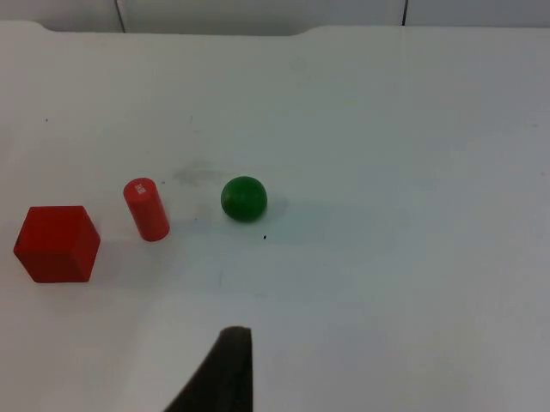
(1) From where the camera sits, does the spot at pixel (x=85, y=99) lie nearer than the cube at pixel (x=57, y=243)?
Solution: Nope
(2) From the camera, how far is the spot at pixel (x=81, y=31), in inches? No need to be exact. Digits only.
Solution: 31
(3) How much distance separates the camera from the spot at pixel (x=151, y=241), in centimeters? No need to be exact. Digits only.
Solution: 50
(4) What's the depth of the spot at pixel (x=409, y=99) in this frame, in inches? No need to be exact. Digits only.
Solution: 25
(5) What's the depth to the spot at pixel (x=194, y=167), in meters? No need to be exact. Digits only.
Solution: 0.57
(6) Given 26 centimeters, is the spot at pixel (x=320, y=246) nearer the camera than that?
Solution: Nope
